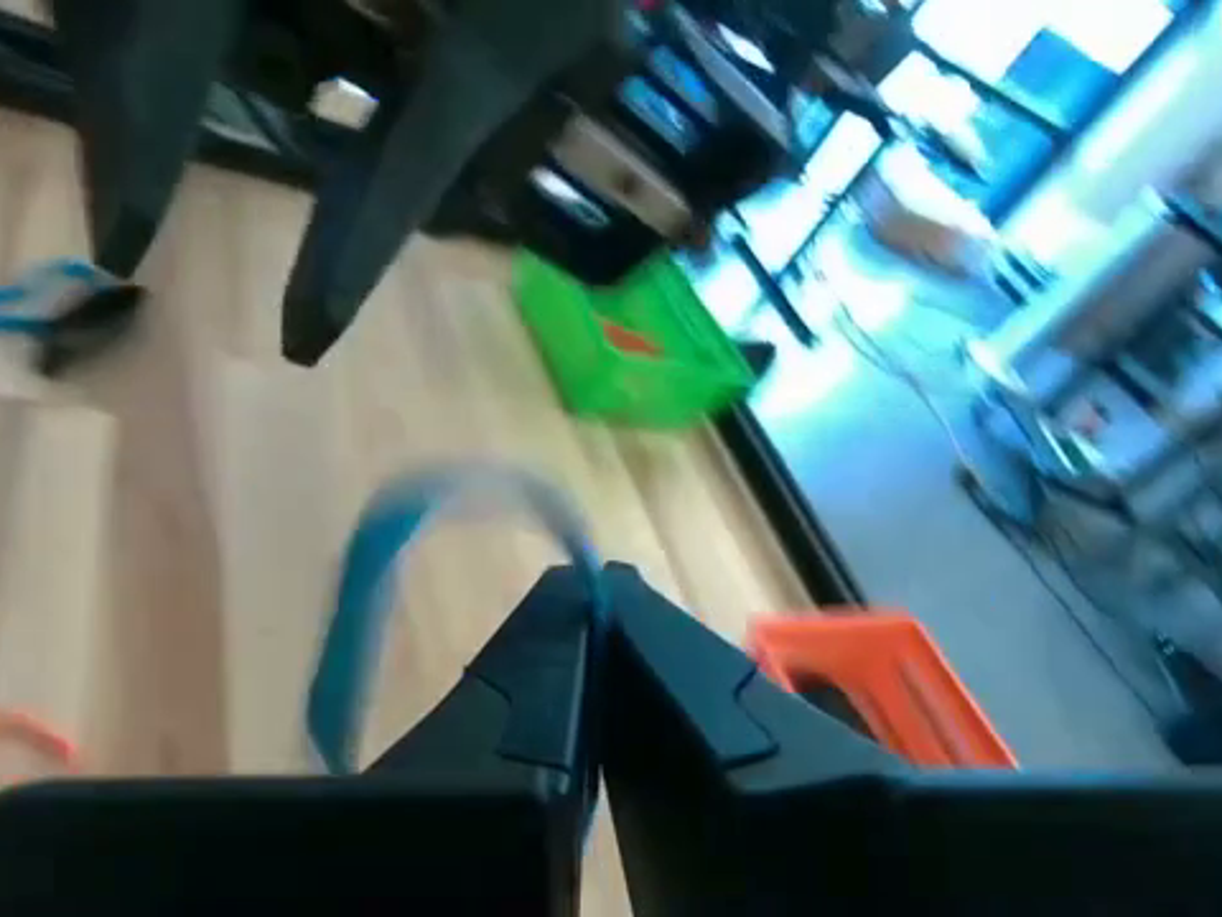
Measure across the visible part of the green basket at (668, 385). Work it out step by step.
Actual size ≈ 12.3 cm
Opposite edges: (537, 339), (733, 342)
Size in the image = √((733 − 537)² + (342 − 339)²) = 196 px
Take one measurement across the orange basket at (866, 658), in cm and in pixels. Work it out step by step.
Actual size ≈ 11.0 cm
Opposite edges: (791, 619), (1004, 744)
Size in the image = √((1004 − 791)² + (744 − 619)²) = 247 px
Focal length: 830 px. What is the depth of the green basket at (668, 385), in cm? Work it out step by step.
Depth = focal length × actual size / size in the image = 830 × 12.3 / 196 = 52.1 cm
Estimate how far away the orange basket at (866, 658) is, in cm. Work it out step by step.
Depth = focal length × actual size / size in the image = 830 × 11.0 / 247 = 37.0 cm
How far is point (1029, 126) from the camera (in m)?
3.60
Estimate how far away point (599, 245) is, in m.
0.20
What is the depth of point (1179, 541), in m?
2.71
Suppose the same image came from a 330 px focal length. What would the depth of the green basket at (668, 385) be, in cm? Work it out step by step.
Depth = focal length × actual size / size in the image = 330 × 12.3 / 196 = 20.7 cm
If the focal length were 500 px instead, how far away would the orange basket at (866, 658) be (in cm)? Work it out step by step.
Depth = focal length × actual size / size in the image = 500 × 11.0 / 247 = 22.3 cm
